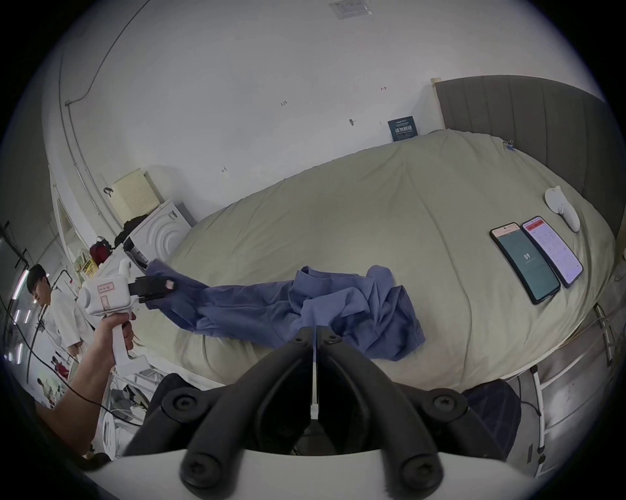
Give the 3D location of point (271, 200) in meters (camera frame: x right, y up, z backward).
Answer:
(-0.205, 0.244, -0.873)

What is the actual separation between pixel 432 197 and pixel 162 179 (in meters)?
2.052

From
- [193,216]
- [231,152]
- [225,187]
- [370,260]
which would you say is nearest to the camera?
[370,260]

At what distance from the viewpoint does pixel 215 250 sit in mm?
697

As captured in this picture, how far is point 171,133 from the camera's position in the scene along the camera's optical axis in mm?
1021

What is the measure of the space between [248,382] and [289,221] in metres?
0.555

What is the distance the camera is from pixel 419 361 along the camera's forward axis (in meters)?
0.176

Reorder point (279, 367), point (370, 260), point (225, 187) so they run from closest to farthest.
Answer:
point (279, 367), point (370, 260), point (225, 187)

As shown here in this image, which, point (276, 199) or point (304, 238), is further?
point (276, 199)

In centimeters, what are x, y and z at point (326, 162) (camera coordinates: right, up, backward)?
(8.7, 58.8, -115.1)

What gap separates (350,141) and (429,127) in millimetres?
554

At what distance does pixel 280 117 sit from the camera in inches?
38.45

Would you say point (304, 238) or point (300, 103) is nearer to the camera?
point (304, 238)

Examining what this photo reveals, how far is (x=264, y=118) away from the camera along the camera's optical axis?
984 mm

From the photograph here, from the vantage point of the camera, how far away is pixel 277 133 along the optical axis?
104.8 cm

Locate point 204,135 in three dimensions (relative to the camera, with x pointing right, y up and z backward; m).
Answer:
(-0.817, 0.861, -1.057)

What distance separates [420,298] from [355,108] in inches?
45.32

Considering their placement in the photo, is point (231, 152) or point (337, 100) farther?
point (231, 152)

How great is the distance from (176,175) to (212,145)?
521 millimetres

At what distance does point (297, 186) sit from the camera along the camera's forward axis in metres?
0.876

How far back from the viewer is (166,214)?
4.047 feet

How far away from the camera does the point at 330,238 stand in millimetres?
428

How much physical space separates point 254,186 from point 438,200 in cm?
126.4
